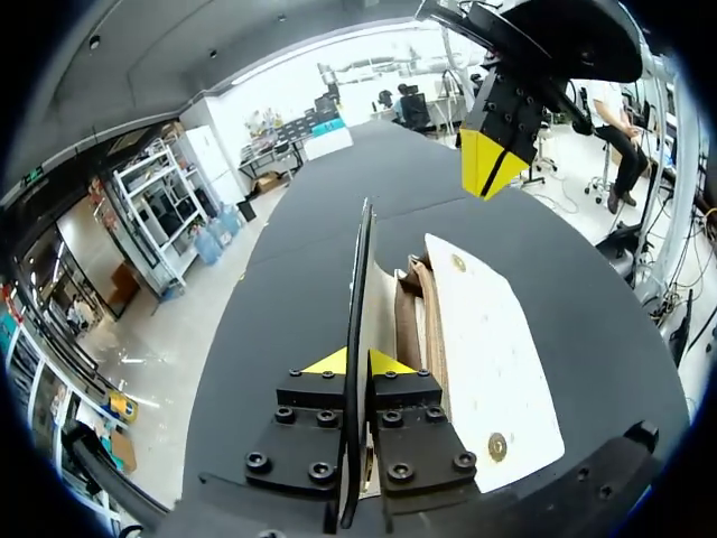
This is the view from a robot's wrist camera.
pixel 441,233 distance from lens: 0.41m
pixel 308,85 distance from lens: 4.25m
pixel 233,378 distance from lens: 0.31m
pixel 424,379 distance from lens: 0.08m
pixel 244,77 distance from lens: 3.94m
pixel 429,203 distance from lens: 0.50m
